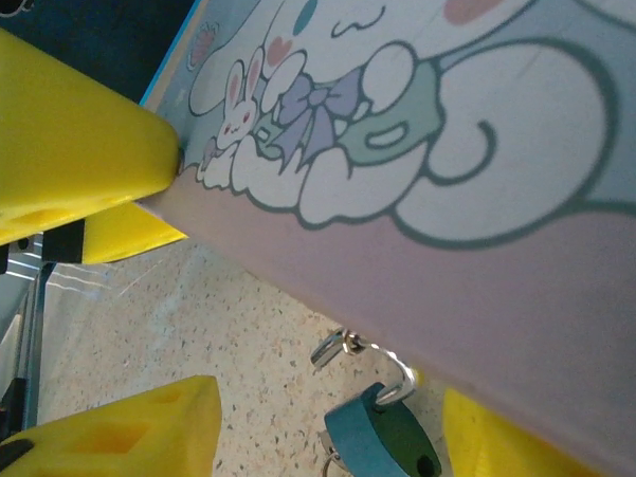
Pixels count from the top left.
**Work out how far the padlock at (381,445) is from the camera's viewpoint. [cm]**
9.7

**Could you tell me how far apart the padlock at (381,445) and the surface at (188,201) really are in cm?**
7.1

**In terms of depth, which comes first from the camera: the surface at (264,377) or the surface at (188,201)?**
surface at (188,201)

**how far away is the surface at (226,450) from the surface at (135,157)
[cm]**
12.6

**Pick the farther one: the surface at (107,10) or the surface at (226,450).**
surface at (107,10)

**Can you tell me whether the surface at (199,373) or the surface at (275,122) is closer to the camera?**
surface at (275,122)

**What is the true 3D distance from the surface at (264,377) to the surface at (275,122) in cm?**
12.1

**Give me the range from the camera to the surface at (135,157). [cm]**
8.7

